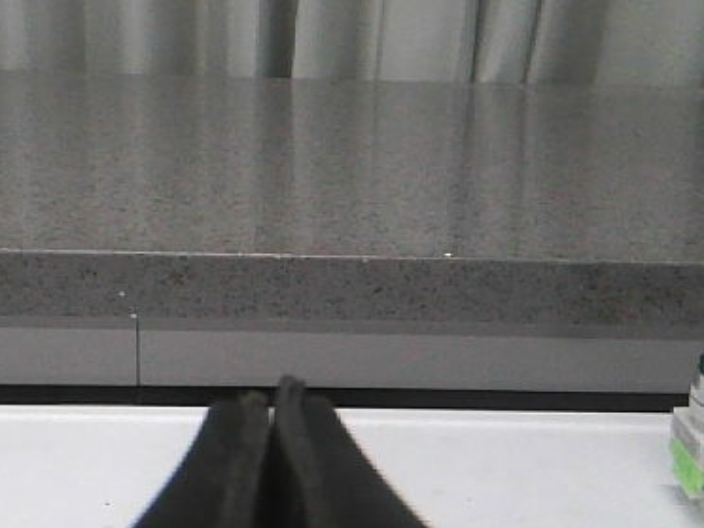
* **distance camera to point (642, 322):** 547 mm
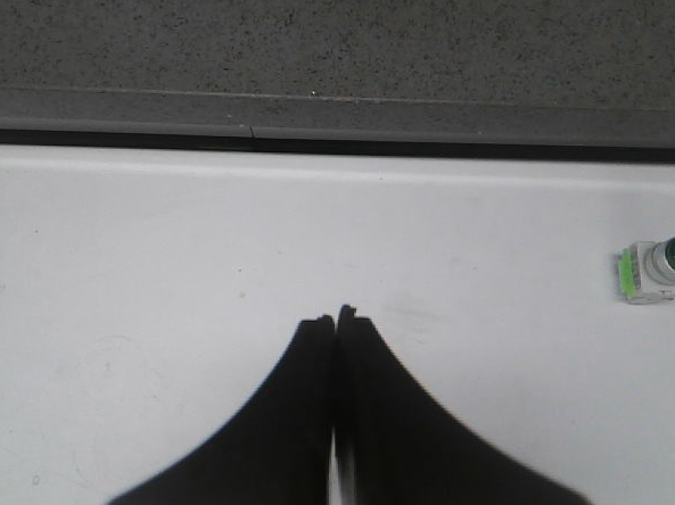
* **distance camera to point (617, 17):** 378 mm
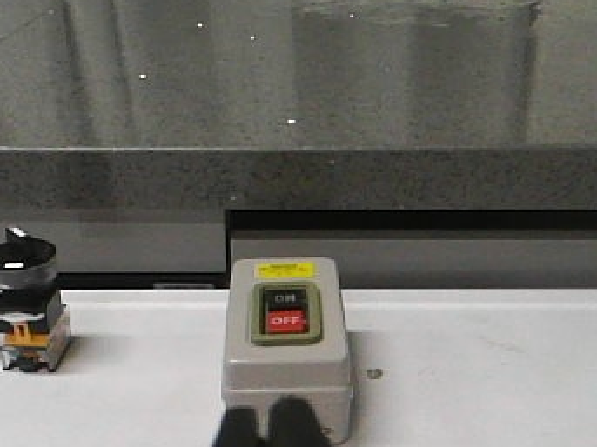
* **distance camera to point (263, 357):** 378 mm
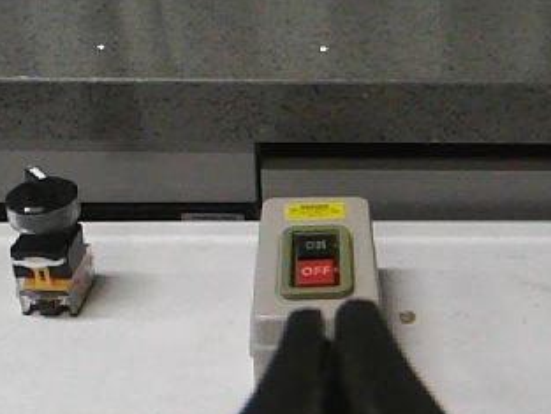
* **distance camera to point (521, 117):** 477 mm
